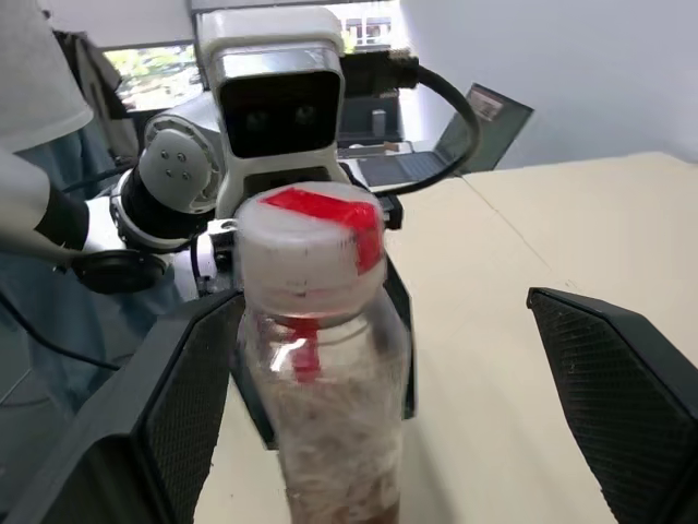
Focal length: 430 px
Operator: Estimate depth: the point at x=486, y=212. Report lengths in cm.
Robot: About 54.1 centimetres.
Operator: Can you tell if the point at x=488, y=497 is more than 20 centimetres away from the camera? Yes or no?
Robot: Yes.
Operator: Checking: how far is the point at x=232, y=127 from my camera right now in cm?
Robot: About 14.4 centimetres.
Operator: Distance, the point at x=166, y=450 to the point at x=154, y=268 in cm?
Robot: About 28.0 centimetres.
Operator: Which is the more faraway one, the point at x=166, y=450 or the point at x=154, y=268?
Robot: The point at x=154, y=268.
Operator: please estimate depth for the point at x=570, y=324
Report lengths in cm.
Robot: About 8.6 centimetres.
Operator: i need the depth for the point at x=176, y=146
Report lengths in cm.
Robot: About 24.9 centimetres.
